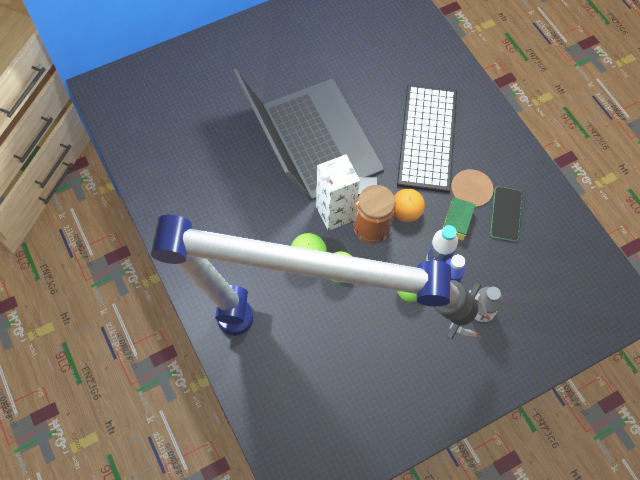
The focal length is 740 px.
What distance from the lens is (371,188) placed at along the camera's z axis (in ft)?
5.481

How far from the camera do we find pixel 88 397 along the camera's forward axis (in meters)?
2.257

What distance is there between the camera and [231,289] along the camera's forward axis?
153.2 cm

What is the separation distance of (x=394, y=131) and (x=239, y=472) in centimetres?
108.6

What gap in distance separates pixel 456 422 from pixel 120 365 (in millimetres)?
1152

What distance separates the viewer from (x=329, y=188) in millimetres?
1603

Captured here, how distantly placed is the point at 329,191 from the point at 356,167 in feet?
0.829

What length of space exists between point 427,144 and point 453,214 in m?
0.215

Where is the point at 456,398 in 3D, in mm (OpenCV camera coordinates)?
(298, 346, 1620)

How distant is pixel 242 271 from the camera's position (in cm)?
173.4

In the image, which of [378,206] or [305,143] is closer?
[378,206]

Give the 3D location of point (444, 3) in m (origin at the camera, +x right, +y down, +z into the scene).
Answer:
(0.491, -0.934, 2.925)

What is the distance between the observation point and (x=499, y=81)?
2.774m

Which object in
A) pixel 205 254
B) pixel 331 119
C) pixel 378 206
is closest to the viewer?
pixel 205 254

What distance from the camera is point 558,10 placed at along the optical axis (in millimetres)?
2921

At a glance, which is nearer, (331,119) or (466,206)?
(466,206)

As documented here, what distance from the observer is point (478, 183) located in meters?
1.839
